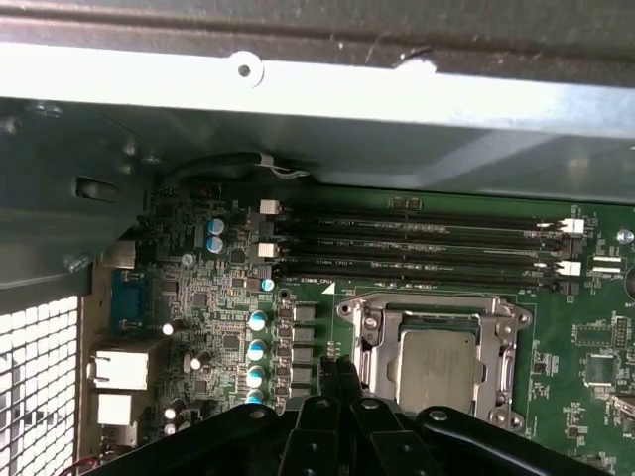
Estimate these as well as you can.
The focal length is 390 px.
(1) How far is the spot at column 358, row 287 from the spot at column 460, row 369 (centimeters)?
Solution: Roughly 6.7 cm
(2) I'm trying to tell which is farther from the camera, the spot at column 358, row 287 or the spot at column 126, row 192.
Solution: The spot at column 358, row 287
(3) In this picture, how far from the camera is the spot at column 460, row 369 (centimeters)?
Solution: Roughly 20.2 cm
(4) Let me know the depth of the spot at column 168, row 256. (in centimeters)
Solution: Roughly 20.4 cm
